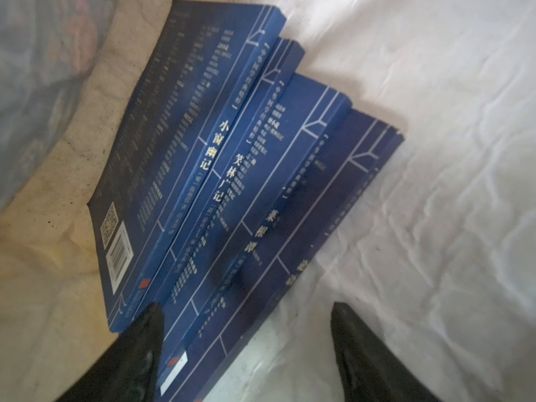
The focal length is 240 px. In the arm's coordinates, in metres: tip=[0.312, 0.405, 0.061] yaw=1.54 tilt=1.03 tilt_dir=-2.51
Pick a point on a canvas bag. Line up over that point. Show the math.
Canvas bag: at (468, 155)
Spot straight below the gripper: (273, 313)
Gap right in the image ≈ 0.071 m
Gap up in the image ≈ 0.051 m
Image right, in the arm's axes = (cos(yaw), sin(yaw)) = (cos(1.54), sin(1.54)) = (0.031, 1.000)
Image up, in the arm's axes = (-sin(yaw), cos(yaw)) = (-1.000, 0.031)
Move = gap right × image right + gap up × image up = 0.071 × (0.031, 1.000) + 0.051 × (-1.000, 0.031) = (-0.049, 0.073) m
Goal = tip + move = (0.312, 0.405) + (-0.049, 0.073) = (0.263, 0.478) m
Distance to move = √((-0.049)² + 0.073²) = 0.088 m
Lined up already (within 0.02 m)? 0.088 ≥ 0.02, so no
